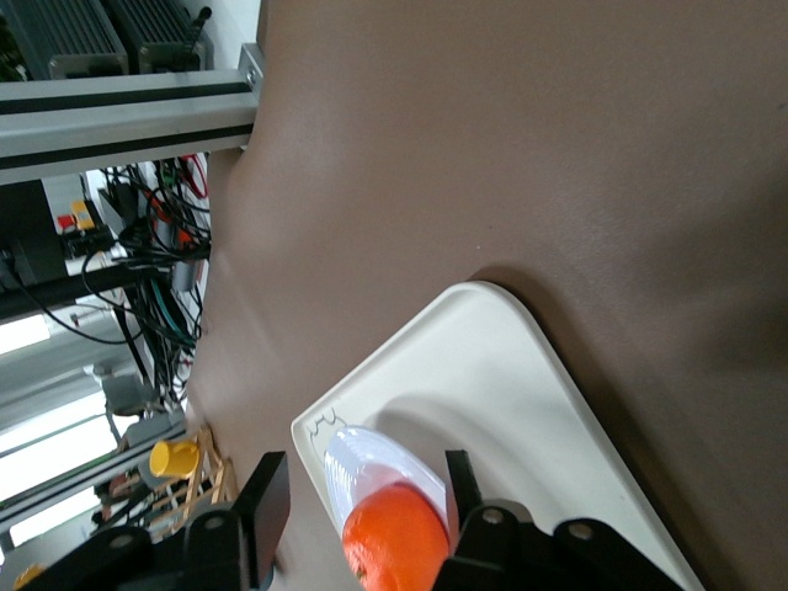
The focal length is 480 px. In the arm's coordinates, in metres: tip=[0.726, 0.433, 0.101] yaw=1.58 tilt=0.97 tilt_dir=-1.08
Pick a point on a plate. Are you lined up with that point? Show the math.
Plate: at (365, 461)
Spot straight below the gripper: (538, 363)
Gap right in the image ≈ -0.131 m
Gap up in the image ≈ -0.167 m
Image right, in the arm's axes = (cos(yaw), sin(yaw)) = (cos(1.58), sin(1.58)) = (-0.009, 1.000)
Image up, in the arm's axes = (-sin(yaw), cos(yaw)) = (-1.000, -0.009)
Move = gap right × image right + gap up × image up = -0.131 × (-0.009, 1.000) + (-0.167) × (-1.000, -0.009) = (0.168, -0.129) m
New position = tip + move = (0.726, 0.433) + (0.168, -0.129) = (0.894, 0.304) m
Distance to move = √(0.168² + (-0.129)²) = 0.212 m
Lined up (within 0.02 m)? 0.212 ≥ 0.02, so no
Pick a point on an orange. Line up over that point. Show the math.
Orange: at (395, 542)
Spot straight below the gripper: (538, 363)
Gap right in the image ≈ -0.055 m
Gap up in the image ≈ -0.158 m
Image right, in the arm's axes = (cos(yaw), sin(yaw)) = (cos(1.58), sin(1.58)) = (-0.009, 1.000)
Image up, in the arm's axes = (-sin(yaw), cos(yaw)) = (-1.000, -0.009)
Move = gap right × image right + gap up × image up = -0.055 × (-0.009, 1.000) + (-0.158) × (-1.000, -0.009) = (0.158, -0.054) m
New position = tip + move = (0.726, 0.433) + (0.158, -0.054) = (0.884, 0.379) m
Distance to move = √(0.158² + (-0.054)²) = 0.167 m
Already lined up (within 0.02 m)? 0.167 ≥ 0.02, so no
